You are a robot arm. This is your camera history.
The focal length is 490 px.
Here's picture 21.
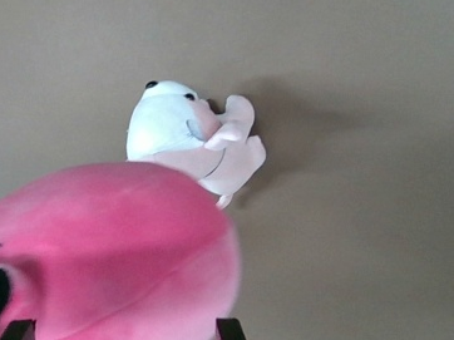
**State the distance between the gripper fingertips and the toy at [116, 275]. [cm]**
Roughly 6.2 cm.

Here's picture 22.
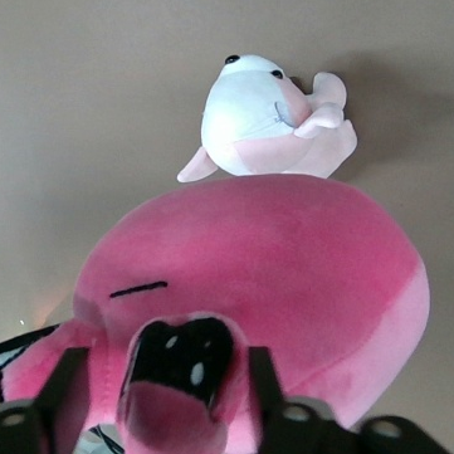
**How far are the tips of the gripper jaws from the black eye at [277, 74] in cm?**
The gap is 32.5 cm.

